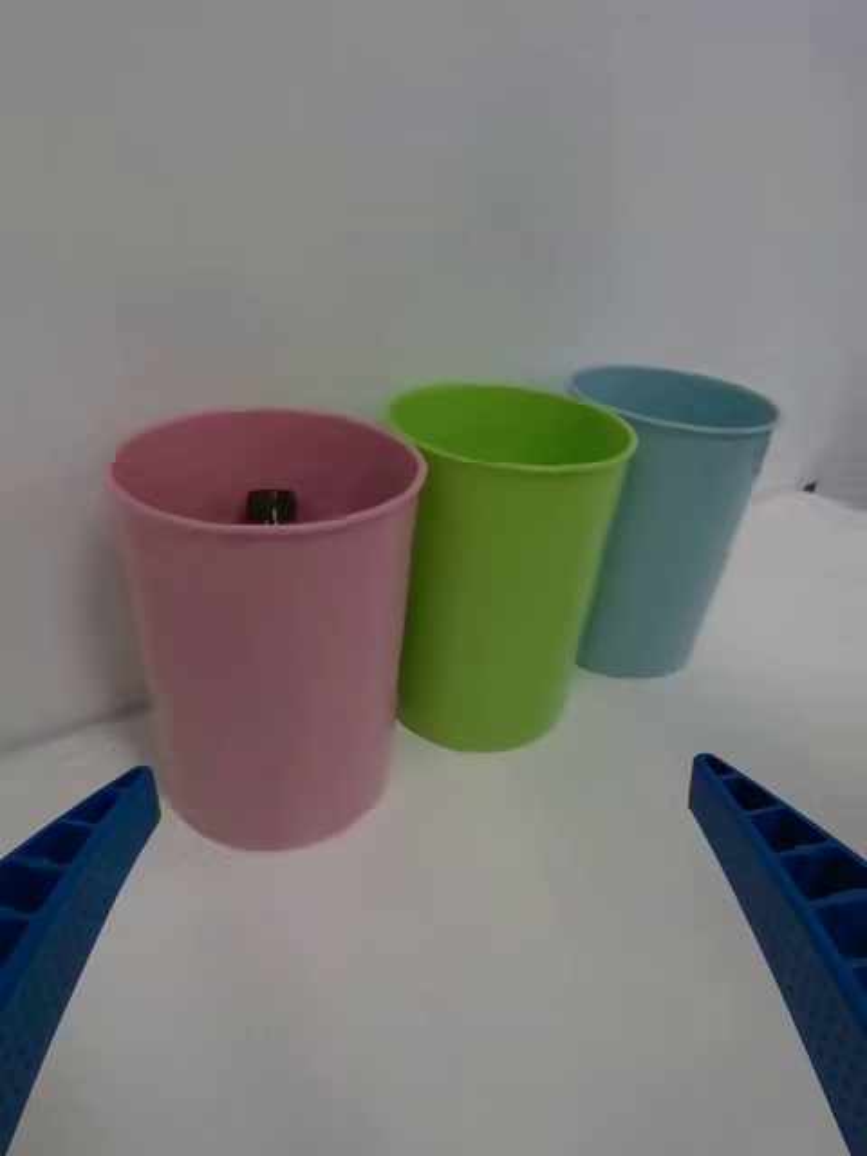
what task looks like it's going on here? probably sorting things into containers
In the real world, how wide is the pink bin seen at 271,652? 142mm.
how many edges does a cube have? 12 edges
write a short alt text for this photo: three colourful bins stand in a row against a white wall, with a blue gripper finger on each side.
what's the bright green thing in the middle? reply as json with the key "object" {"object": "bin"}
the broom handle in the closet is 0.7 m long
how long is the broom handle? 0.7 m
